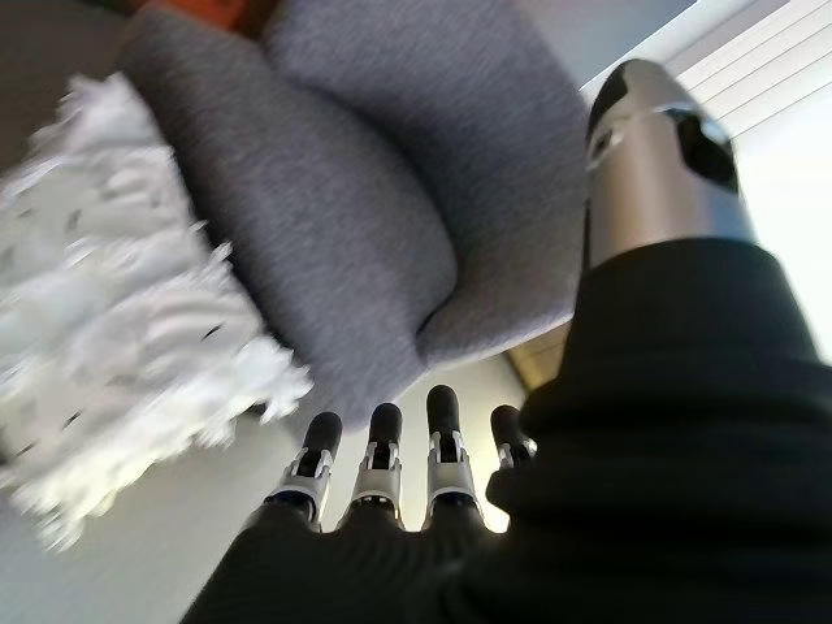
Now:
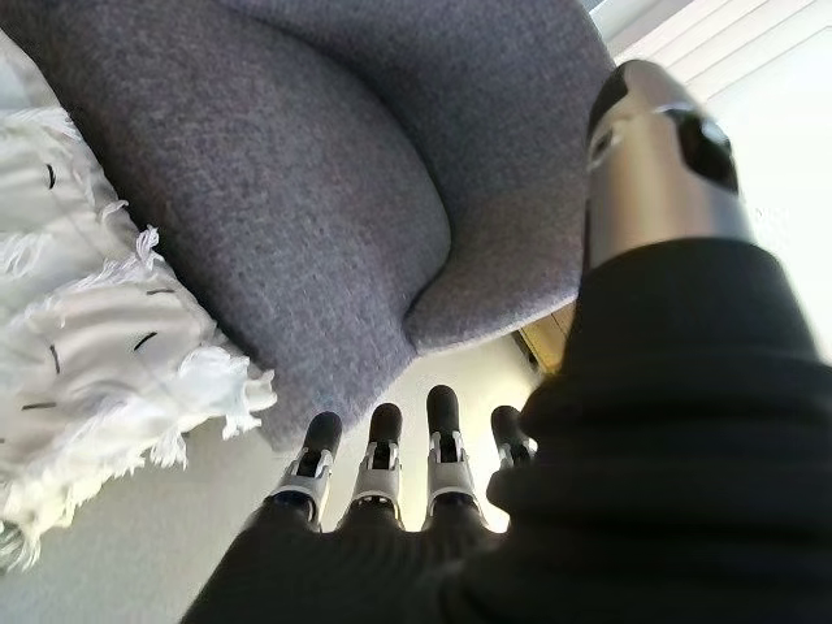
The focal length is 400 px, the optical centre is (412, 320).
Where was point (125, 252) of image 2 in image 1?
[205, 260]
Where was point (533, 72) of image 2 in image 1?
[533, 135]
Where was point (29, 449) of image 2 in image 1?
[105, 419]
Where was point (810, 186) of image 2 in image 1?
[791, 243]
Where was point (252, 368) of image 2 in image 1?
[295, 359]
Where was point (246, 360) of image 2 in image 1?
[290, 352]
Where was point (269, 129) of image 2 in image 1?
[316, 173]
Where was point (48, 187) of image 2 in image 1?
[153, 207]
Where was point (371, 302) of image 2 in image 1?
[389, 317]
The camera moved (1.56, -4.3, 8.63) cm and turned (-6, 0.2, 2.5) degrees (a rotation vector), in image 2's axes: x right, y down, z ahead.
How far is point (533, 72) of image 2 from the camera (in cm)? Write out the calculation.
Same point in image 1: (533, 135)
Lens distortion: small
Without the rotation = (533, 135) rotated by (6, -0.2, -2.5) degrees = (529, 76)
Shift in x = 529 - 533 = -4 px, too small to triangulate
Depth by eye ≈ 75.6 cm
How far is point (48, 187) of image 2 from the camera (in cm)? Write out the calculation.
Same point in image 1: (153, 207)
Lens distortion: small
Without the rotation = (153, 207) rotated by (6, -0.2, -2.5) degrees = (136, 172)
Shift in x = 136 - 48 = 88 px
Pixels from centre = 136 - 412 = -276 px
Depth = (focal length * move right - pixels from centre * move ahead) / shift = (400 * 1.56 - (-276) * 8.63) / 88 = (624 - (-2381.88)) / 88 = 3005.88 / 88 = 34.2 cm
